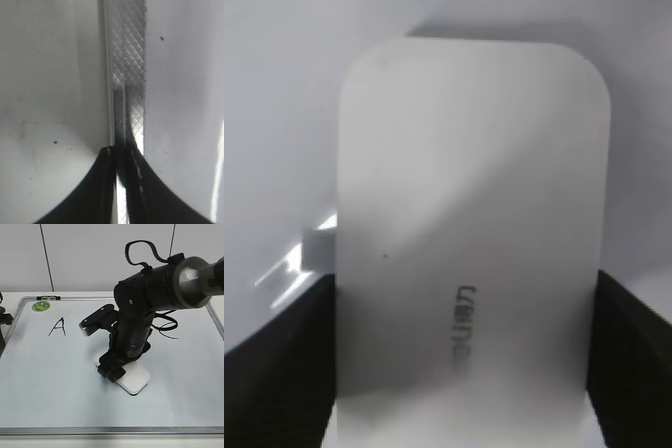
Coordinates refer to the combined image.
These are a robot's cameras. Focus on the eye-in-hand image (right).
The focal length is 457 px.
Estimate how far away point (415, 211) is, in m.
0.103
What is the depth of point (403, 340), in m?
0.105
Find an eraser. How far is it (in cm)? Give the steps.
Position in the image: (468, 215)
Opposite edges: (336, 241), (599, 246)
Size in pixels = sqrt((599 - 336)^2 + (246 - 241)^2) = 263 px
True size ≈ 6.0 cm
Depth = focal length * true size / size in pixels = 457 * 6.0 / 263 = 10.4 cm
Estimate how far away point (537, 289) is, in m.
0.105
